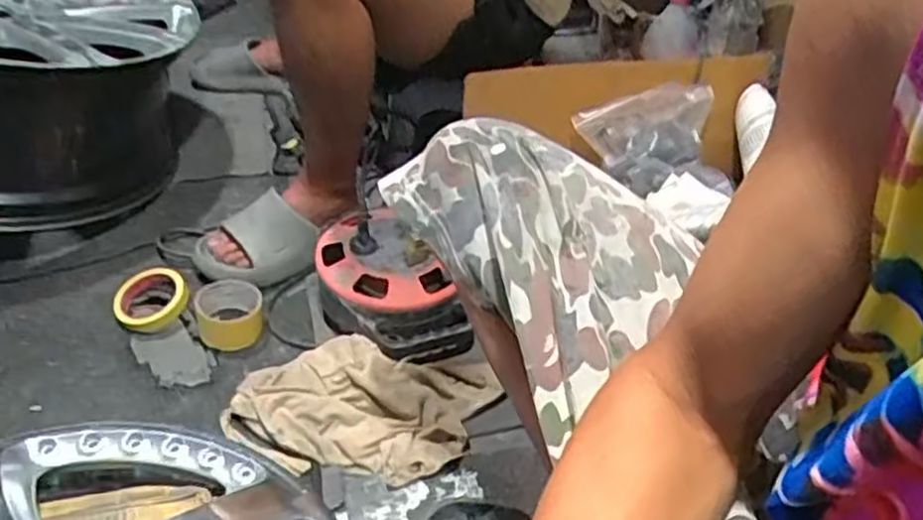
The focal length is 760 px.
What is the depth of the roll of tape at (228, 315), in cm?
98.7
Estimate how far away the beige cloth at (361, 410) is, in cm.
88.2
